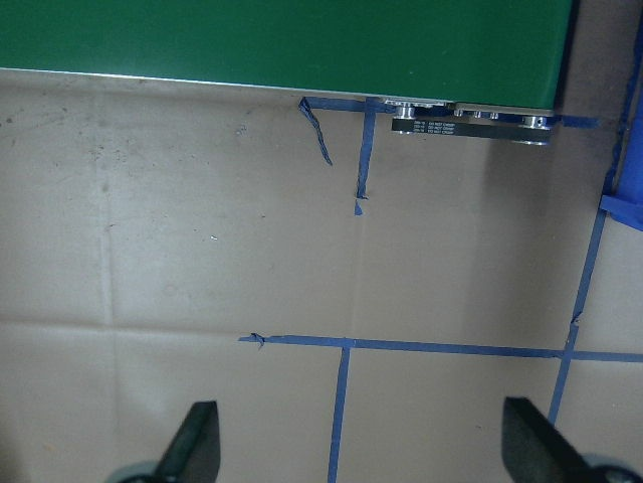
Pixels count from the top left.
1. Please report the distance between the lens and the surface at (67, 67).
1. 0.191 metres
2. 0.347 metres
2. 0.347 metres
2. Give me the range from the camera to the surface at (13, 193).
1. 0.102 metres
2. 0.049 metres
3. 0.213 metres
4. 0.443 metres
4. 0.443 metres
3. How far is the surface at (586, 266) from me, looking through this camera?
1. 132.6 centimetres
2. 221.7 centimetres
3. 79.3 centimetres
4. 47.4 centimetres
4. 47.4 centimetres
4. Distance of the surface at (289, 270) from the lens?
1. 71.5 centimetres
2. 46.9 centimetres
2. 46.9 centimetres
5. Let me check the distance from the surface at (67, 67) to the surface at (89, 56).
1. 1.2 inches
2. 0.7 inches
2. 0.7 inches
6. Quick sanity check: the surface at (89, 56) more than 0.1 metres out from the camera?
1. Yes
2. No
1. Yes
